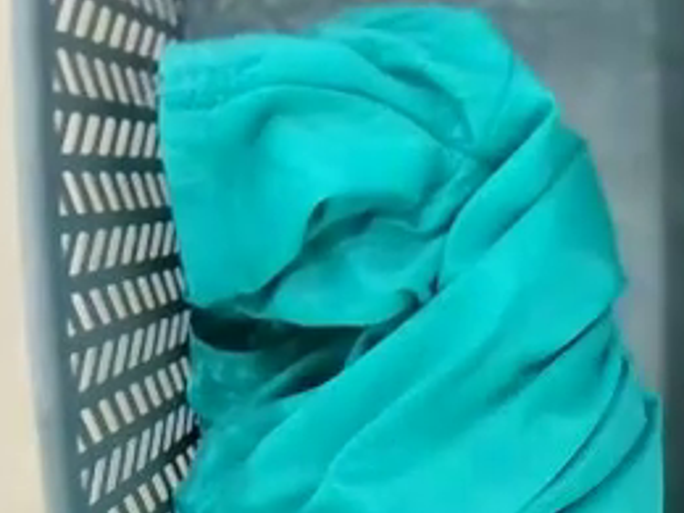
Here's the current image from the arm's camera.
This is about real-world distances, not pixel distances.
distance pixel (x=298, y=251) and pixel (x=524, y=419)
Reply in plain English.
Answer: As the crow flies, pixel (x=298, y=251) to pixel (x=524, y=419) is 8.5 cm.
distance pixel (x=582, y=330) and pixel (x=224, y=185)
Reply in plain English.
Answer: As the crow flies, pixel (x=582, y=330) to pixel (x=224, y=185) is 12.0 cm.
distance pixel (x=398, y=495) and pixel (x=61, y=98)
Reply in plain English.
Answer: As the crow flies, pixel (x=398, y=495) to pixel (x=61, y=98) is 14.9 cm.
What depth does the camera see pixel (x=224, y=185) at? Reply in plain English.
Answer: The camera's distance to pixel (x=224, y=185) comes out to 27.3 cm.
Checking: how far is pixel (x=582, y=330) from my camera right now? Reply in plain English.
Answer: The depth of pixel (x=582, y=330) is 29.7 cm.
